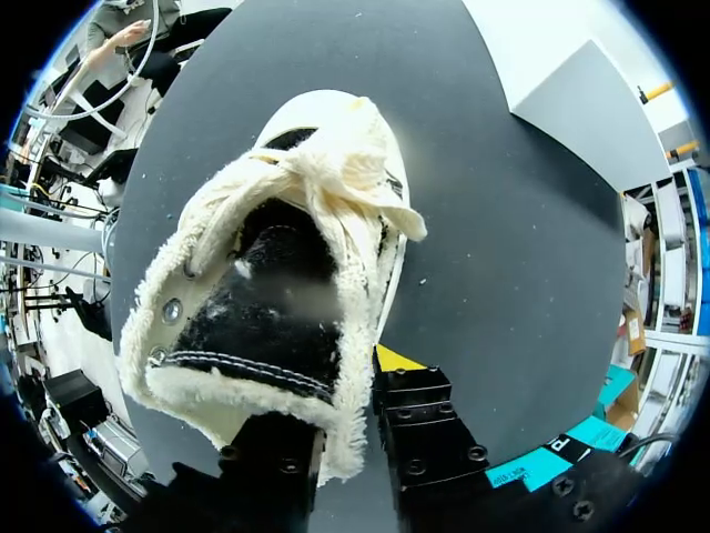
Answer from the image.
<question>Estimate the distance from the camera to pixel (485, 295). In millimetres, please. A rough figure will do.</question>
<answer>Around 157 millimeters.</answer>
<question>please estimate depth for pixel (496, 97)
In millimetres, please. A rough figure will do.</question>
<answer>Around 168 millimeters.</answer>
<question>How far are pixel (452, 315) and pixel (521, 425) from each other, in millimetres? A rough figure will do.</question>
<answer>Around 174 millimeters.</answer>
